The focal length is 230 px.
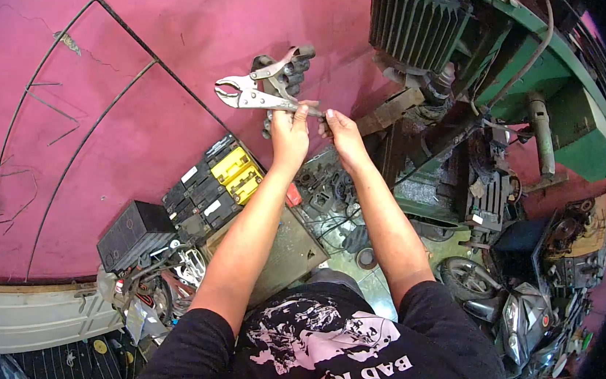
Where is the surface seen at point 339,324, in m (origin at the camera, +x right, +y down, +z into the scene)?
(0.065, 0.223, 0.323)

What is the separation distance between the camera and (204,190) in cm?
67.4

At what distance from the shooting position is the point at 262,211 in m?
0.369

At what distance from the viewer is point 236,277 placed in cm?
33.2

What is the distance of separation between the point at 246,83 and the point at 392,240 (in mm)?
373

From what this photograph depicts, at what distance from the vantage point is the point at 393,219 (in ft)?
1.279

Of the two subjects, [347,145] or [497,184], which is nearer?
[347,145]

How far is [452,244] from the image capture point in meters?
1.352

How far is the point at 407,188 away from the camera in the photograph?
0.925 metres

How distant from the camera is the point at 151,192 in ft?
2.152

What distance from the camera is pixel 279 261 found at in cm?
71.7

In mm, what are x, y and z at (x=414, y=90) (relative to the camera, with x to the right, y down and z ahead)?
(633, -546, 1069)

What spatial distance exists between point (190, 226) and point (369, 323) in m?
0.584

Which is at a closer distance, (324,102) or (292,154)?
(292,154)

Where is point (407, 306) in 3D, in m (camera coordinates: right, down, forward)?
(0.174, 0.190, 0.304)

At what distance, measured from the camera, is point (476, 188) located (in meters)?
0.737

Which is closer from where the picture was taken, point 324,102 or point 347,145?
point 347,145

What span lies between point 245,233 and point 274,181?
102 mm

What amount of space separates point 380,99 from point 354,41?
741 millimetres

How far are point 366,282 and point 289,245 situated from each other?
88.1 centimetres

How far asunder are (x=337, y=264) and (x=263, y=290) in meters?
0.797
